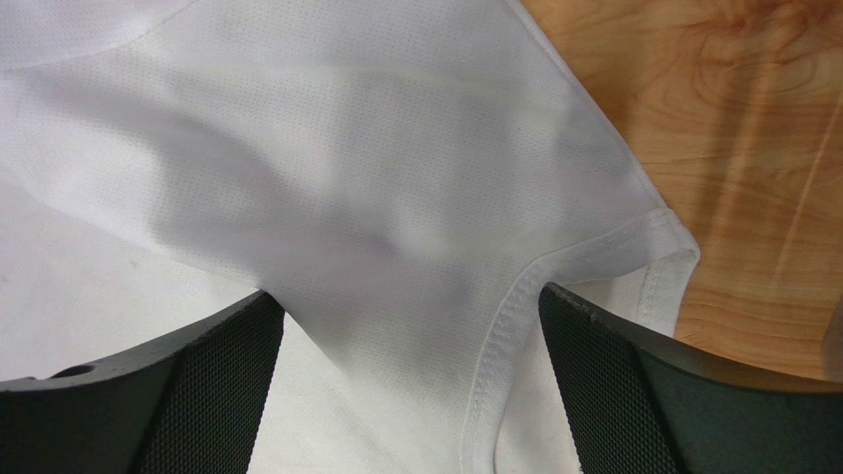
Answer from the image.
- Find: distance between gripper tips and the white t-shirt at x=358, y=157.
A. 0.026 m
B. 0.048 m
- B
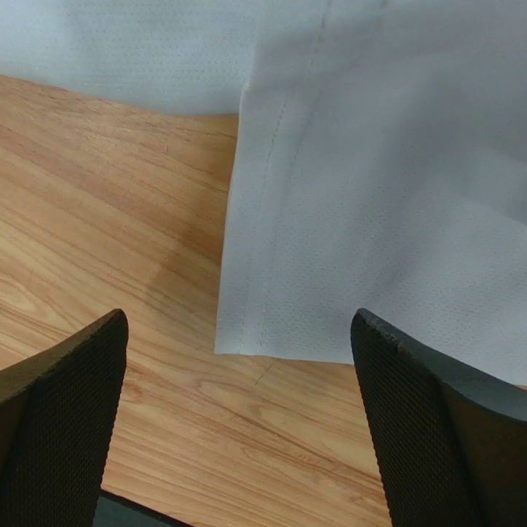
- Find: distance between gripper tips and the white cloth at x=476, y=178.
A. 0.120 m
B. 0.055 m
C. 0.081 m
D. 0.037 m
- C
